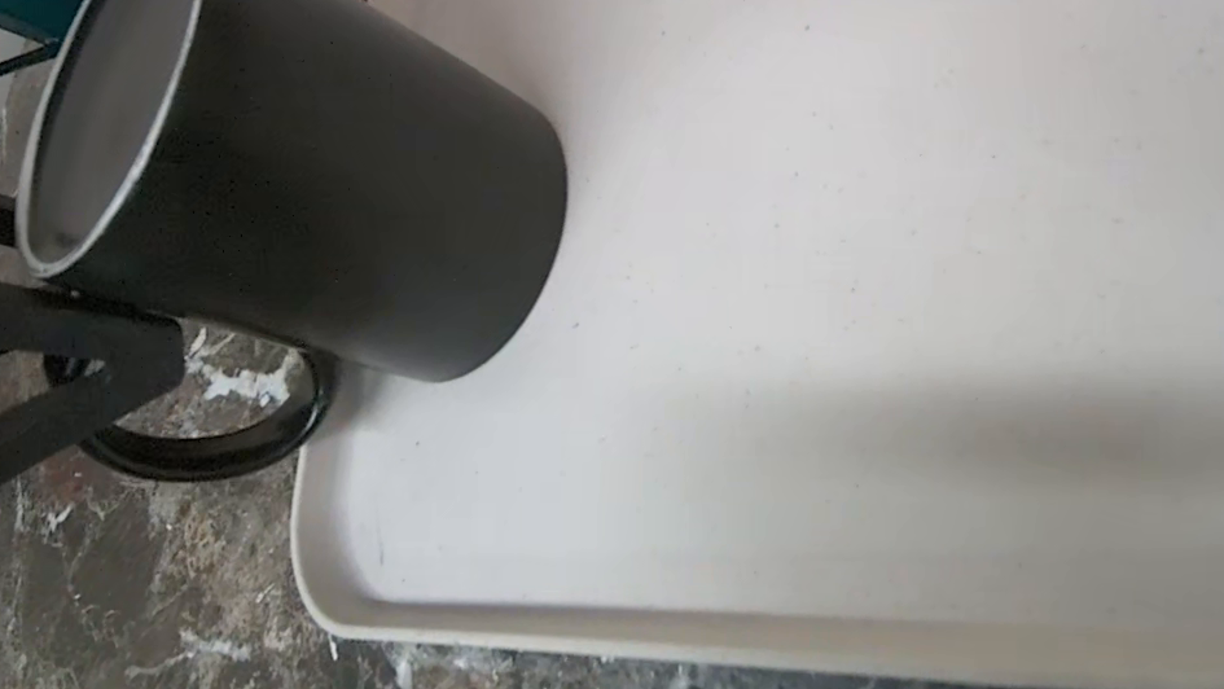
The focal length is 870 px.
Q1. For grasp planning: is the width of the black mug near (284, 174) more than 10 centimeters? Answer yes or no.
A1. no

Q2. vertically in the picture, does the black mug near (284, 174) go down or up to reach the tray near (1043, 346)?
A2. down

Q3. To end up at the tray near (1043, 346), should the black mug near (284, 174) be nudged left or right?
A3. right

